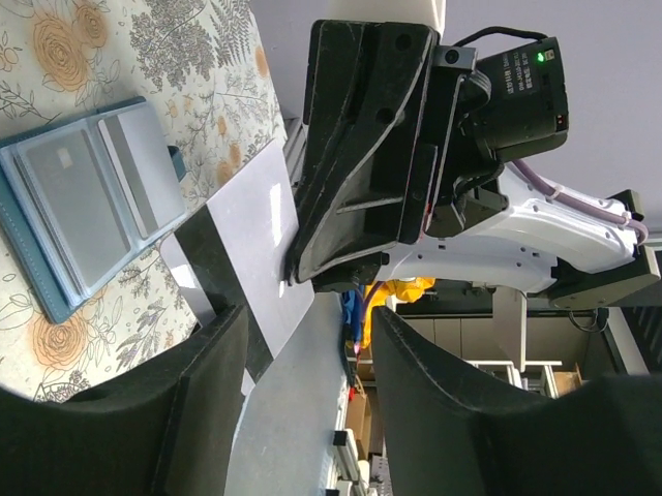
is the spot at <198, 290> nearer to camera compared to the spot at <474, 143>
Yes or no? Yes
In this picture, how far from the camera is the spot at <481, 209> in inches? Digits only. 14
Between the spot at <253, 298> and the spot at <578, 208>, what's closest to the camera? spot at <253, 298>
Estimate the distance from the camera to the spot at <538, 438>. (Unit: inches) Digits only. 2
